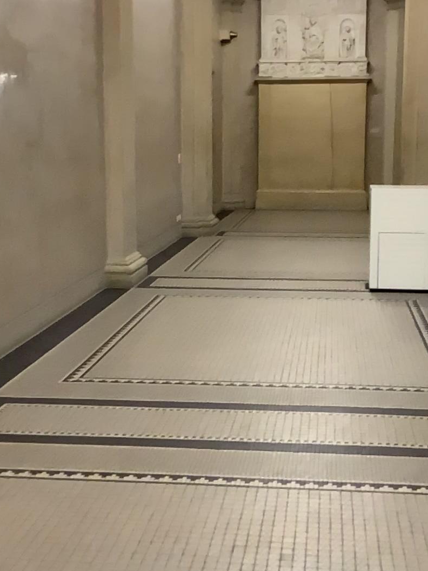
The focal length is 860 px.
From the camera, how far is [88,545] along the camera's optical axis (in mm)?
3220

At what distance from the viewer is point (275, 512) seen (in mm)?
3468

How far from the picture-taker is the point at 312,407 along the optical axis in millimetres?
4692

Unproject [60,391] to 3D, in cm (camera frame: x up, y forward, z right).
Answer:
(-60, 499, -88)

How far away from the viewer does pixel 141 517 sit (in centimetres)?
345

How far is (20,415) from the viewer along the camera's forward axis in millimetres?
4639

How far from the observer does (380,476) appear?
3798 mm

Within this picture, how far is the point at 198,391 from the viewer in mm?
4949

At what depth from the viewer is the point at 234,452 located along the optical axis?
4.10m

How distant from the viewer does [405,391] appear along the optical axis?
16.0 feet
